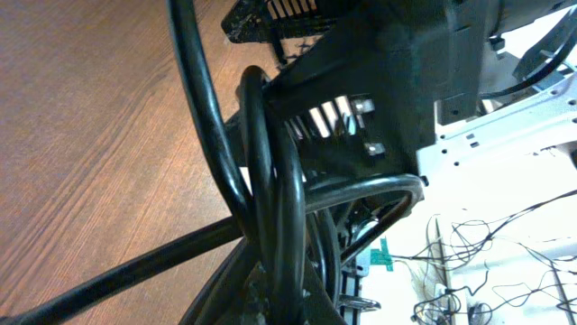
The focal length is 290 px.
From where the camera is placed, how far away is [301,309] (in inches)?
2.42

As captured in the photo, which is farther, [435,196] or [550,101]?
[435,196]

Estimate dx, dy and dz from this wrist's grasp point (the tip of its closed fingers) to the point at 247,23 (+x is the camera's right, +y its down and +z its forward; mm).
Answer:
(-24, -117, 80)

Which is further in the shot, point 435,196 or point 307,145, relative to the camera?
point 435,196

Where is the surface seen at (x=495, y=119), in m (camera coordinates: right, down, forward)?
(0.218, -0.046, 0.307)

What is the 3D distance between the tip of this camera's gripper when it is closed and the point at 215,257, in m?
0.314

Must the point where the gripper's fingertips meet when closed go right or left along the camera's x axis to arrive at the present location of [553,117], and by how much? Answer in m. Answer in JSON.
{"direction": "right", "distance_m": 0.262}

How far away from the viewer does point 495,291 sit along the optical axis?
49.12 inches

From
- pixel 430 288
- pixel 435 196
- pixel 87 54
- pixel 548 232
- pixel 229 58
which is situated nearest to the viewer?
pixel 87 54

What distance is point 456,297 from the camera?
135.5cm

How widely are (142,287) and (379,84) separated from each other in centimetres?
35.8

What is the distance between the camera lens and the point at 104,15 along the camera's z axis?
497 millimetres

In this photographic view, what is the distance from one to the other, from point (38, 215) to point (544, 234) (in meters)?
1.704

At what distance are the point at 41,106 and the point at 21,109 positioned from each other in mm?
20

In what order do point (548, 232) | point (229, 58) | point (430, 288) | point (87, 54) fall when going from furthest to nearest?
1. point (430, 288)
2. point (548, 232)
3. point (229, 58)
4. point (87, 54)

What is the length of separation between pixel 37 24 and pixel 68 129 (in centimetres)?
19.6

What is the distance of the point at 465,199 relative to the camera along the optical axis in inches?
69.95

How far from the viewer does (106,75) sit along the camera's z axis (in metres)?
0.446

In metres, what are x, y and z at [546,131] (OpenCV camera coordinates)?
(0.259, -0.032, 0.291)

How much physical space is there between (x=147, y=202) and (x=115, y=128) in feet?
0.398

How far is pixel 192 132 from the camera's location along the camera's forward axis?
454mm

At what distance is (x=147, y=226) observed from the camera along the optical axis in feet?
1.207

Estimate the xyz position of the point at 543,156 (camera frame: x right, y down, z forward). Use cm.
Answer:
(204.0, -5.1, 232.4)

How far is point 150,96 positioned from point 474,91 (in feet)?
1.507

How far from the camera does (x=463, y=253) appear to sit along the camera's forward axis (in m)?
1.446

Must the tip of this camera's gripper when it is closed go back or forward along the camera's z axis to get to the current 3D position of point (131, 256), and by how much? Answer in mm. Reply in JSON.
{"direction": "forward", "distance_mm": 251}

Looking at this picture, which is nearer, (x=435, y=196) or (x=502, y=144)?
(x=502, y=144)
